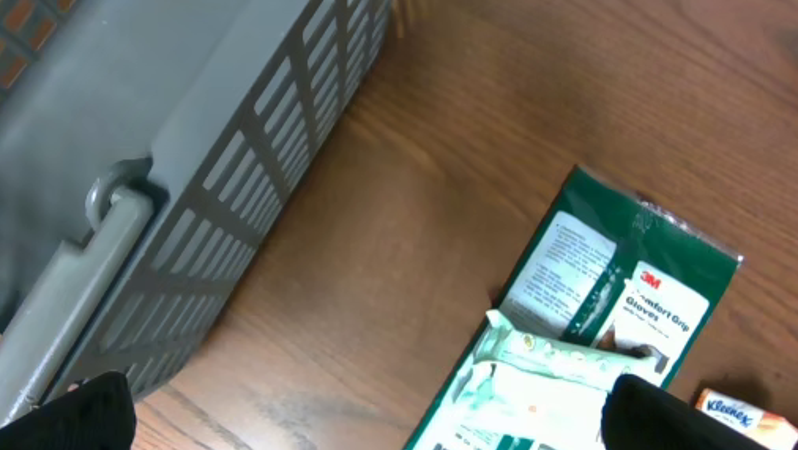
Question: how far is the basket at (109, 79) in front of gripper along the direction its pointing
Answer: 340 mm

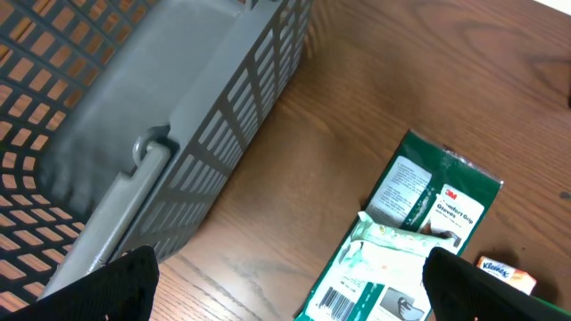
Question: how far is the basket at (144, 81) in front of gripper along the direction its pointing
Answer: 340 mm

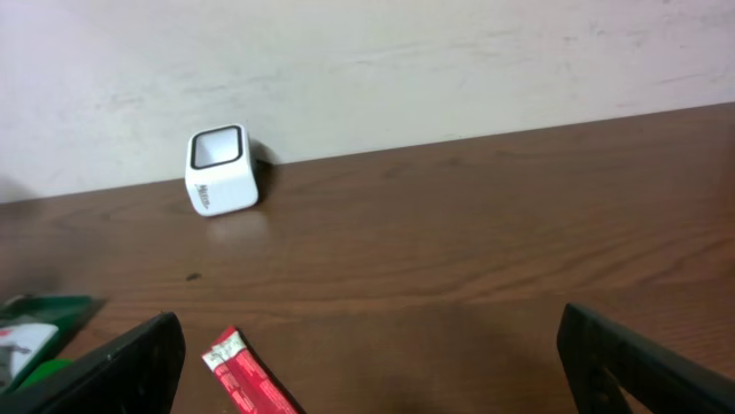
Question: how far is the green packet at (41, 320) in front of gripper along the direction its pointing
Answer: 204 mm

